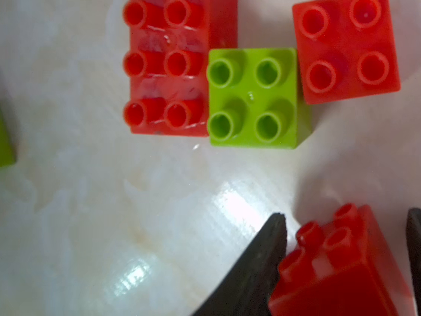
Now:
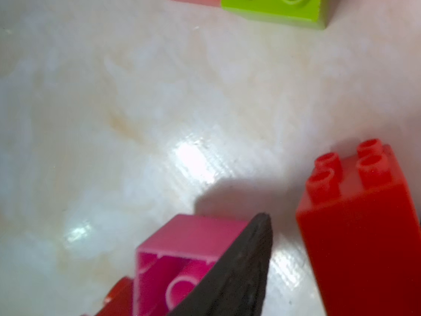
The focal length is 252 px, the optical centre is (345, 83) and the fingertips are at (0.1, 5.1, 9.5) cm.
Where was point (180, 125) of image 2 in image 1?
[192, 237]
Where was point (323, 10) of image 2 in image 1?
[301, 131]
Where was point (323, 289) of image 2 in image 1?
out of view
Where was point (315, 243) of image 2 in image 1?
out of view
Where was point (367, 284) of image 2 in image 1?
out of view
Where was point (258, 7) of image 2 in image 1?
[241, 145]
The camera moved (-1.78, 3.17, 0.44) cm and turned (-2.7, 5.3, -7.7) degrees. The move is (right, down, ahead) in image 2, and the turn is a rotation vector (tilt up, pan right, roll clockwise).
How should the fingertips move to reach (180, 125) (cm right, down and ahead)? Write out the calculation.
In image 1: (192, 237)
Lens distortion: small, but non-square pixels can throw off triangulation
Depth by eye ≈ 10.2 cm
Right of the camera = (x - centre x) × depth / focal length = (180 - 345) × 10.2 / 252 = -6.7 cm
Down from the camera = (y - centre y) × depth / focal length = (125 - 83) × 10.2 / 252 = 1.7 cm
From the fingertips = (right, down, depth) - fingertips = (-6.7, 1.7, 10.2) - (0.1, 5.1, 9.5) = (-6.8, -3.4, 0.7) cm
Is that point where the fingertips would close? no
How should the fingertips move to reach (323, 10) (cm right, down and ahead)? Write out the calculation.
In image 1: (301, 131)
Lens distortion: small, but non-square pixels can throw off triangulation
Depth by eye ≈ 8.5 cm
Right of the camera ≈ -0.7 cm
Down from the camera ≈ -2.3 cm
From the fingertips = (right, down, depth) - fingertips = (-0.7, -2.3, 8.5) - (0.1, 5.1, 9.5) = (-0.8, -7.4, -1.0) cm
Is that point where the fingertips would close? no
